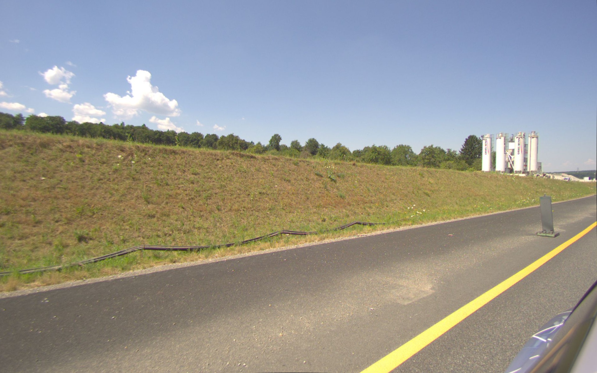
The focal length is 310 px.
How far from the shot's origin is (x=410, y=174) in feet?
78.2

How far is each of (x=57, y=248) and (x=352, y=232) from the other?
7938 millimetres

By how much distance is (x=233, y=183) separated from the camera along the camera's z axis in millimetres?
12654

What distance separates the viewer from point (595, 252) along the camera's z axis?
689 centimetres

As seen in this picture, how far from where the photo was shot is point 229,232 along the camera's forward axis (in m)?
9.76

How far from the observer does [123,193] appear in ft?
31.8

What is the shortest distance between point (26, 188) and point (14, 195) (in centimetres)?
39

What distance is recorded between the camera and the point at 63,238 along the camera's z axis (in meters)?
7.37

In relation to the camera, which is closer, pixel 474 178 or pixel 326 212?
pixel 326 212

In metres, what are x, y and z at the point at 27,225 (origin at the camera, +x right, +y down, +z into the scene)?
(-6.41, 0.99, 7.42)

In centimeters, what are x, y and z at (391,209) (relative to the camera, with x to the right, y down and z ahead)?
(524, 138, 1664)

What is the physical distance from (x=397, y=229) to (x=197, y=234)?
254 inches

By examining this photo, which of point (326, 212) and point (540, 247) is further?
point (326, 212)

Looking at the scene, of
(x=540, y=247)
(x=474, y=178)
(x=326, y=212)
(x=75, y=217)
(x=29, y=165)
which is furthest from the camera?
(x=474, y=178)

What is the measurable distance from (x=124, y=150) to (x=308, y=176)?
850cm

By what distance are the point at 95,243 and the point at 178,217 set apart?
2464 millimetres

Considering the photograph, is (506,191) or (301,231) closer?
(301,231)

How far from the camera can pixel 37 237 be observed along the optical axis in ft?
23.6

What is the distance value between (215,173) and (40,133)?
231 inches

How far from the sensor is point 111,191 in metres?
9.53

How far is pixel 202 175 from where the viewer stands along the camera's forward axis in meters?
12.3

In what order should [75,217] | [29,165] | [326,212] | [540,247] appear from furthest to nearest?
1. [326,212]
2. [29,165]
3. [75,217]
4. [540,247]

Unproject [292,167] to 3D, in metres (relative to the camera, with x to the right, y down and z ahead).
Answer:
(-0.10, -0.81, 16.28)
